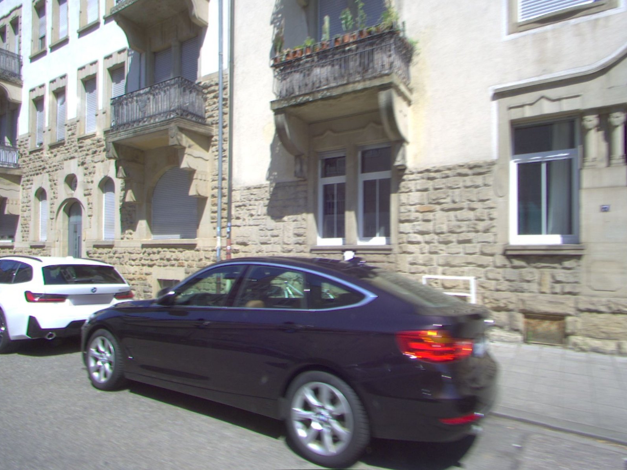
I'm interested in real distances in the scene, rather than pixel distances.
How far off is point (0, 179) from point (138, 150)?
26.6ft

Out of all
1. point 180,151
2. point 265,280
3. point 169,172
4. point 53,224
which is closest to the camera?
point 265,280

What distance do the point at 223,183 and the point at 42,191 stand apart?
10094 mm

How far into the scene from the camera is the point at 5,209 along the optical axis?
1739cm

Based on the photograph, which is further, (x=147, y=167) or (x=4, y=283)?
(x=147, y=167)

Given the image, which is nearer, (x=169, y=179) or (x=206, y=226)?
(x=206, y=226)

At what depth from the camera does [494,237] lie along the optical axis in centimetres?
655

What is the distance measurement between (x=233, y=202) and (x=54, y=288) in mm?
4634

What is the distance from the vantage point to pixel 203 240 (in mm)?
10263

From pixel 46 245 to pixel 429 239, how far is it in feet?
47.2

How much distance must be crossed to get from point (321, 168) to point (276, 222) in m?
1.60

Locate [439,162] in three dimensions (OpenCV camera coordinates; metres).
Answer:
(2.33, -1.29, 7.09)

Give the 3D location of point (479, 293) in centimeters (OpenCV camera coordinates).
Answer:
(287, 97, 657)

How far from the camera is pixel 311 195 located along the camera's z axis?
8542mm

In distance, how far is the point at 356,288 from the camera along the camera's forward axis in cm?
298

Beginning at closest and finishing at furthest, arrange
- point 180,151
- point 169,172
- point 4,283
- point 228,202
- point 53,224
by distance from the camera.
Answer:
1. point 4,283
2. point 228,202
3. point 180,151
4. point 169,172
5. point 53,224

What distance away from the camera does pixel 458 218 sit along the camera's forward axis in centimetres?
687

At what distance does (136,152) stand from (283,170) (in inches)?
207

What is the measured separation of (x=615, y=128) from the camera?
5803 millimetres

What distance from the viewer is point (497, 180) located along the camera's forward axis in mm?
6553

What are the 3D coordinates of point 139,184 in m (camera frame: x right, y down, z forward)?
(-5.16, -1.45, 11.53)

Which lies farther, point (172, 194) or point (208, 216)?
point (172, 194)

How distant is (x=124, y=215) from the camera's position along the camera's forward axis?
12157mm
